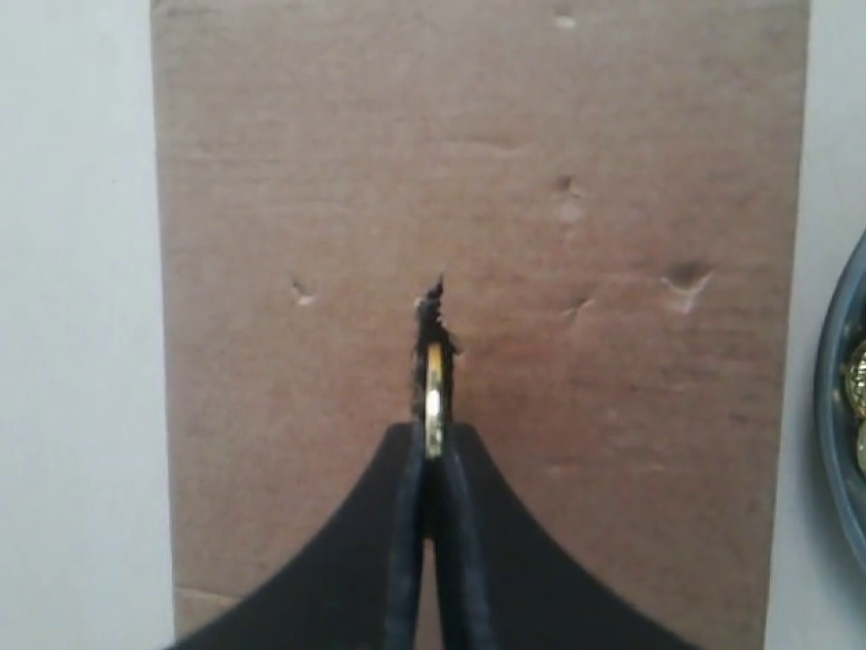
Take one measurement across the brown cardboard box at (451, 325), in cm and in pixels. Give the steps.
Physical size ~ 13.1 cm
Opposite edges: (167, 325), (784, 325)
Apparent size = 784 - 167 = 617 px
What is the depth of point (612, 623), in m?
0.063
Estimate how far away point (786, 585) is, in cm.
22.2
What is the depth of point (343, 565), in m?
0.073
